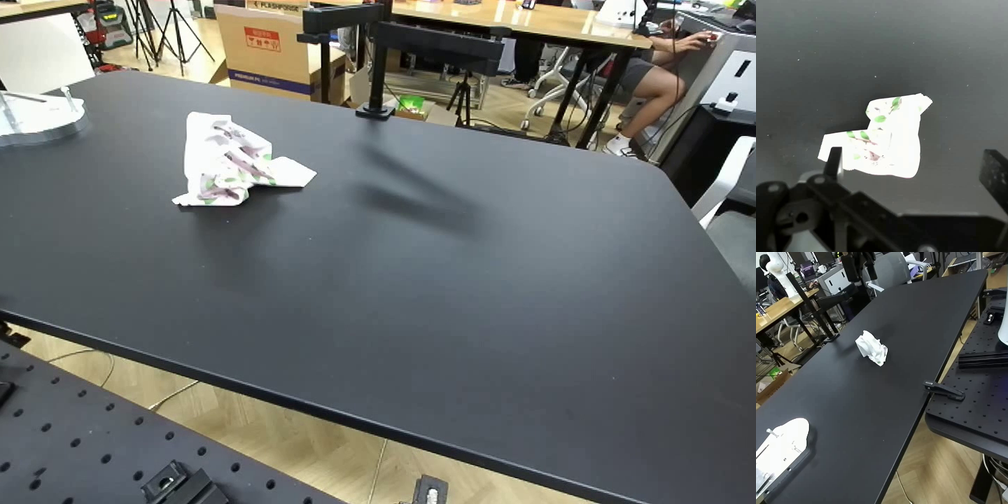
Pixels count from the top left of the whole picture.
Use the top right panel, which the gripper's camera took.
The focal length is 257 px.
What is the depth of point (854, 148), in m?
0.43
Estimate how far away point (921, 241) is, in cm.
7.2
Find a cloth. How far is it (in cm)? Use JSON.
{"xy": [896, 147], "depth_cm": 34.8}
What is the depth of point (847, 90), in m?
0.42
